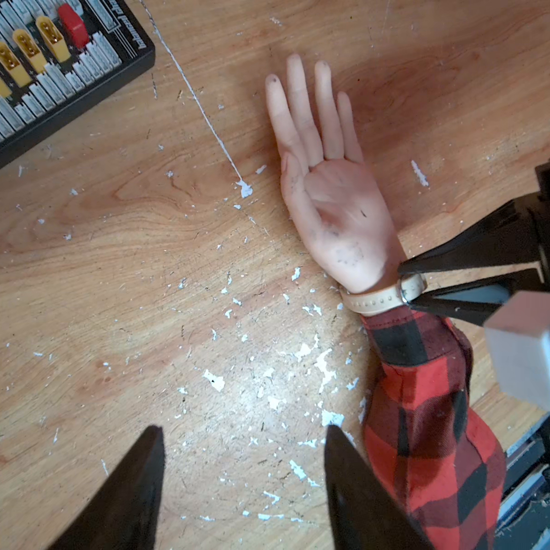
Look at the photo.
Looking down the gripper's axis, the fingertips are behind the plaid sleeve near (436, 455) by 8 cm.
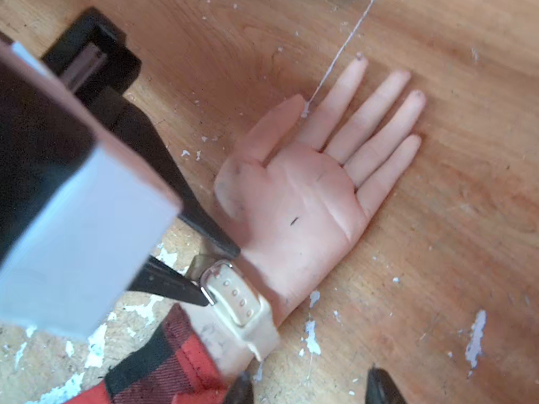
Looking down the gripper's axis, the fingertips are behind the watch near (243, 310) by 6 cm.
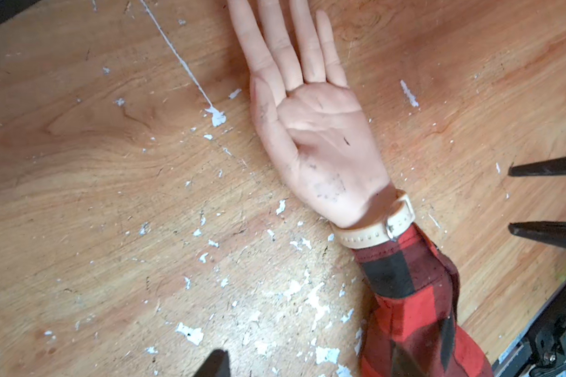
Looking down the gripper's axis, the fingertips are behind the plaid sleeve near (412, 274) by 11 cm.
